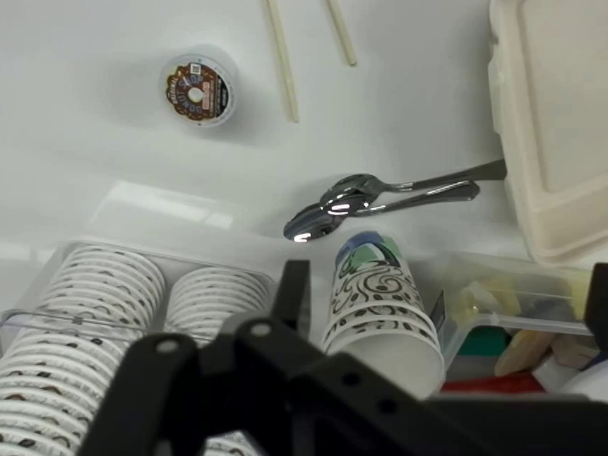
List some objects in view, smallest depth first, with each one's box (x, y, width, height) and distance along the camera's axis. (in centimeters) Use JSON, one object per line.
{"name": "patterned paper cup", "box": [330, 232, 94, 86], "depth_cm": 41.3}
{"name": "silver metal spoon", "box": [319, 159, 188, 56], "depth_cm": 42.4}
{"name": "silver metal spoon", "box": [283, 181, 196, 62], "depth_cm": 43.4}

